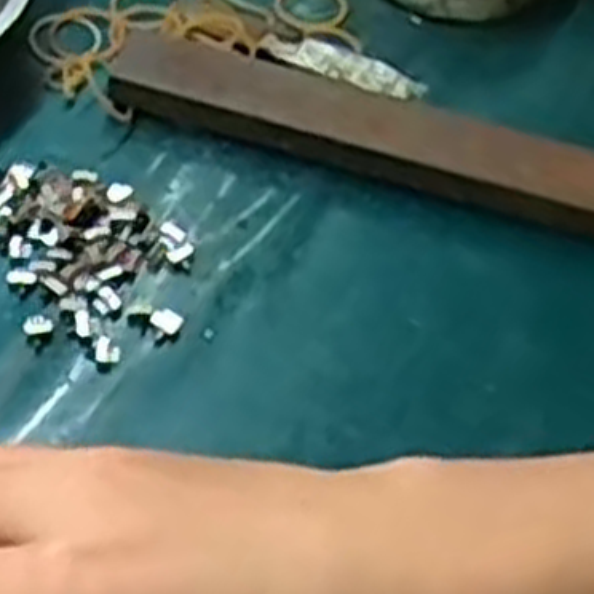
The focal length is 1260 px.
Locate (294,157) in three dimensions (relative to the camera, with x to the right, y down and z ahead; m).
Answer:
(-0.001, -0.052, 0.473)

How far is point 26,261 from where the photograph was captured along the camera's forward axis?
0.428 metres

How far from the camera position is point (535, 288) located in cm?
44.7

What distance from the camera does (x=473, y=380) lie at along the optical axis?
42.0 centimetres

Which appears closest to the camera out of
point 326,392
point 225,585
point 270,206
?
point 225,585

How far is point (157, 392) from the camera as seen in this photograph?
1.337ft

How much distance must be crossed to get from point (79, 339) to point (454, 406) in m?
0.122

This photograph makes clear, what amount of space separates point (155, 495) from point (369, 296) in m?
0.169

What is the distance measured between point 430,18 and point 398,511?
0.287 meters

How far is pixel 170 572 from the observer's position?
280 mm

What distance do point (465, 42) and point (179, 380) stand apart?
21.3cm

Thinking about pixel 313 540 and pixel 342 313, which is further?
pixel 342 313

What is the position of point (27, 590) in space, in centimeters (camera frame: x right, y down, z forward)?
(-5.8, 6.3, 27.6)

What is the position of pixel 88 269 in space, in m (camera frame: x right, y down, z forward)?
(-0.071, -0.009, 0.428)

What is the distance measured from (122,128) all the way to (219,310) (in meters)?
0.090

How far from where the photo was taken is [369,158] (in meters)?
0.466

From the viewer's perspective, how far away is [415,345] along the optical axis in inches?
16.90

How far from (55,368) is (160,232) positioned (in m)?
0.065

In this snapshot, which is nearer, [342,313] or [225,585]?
[225,585]

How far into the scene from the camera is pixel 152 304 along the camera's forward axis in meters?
0.426

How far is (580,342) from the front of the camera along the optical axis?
0.435m

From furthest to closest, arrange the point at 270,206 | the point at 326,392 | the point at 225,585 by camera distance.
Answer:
the point at 270,206
the point at 326,392
the point at 225,585
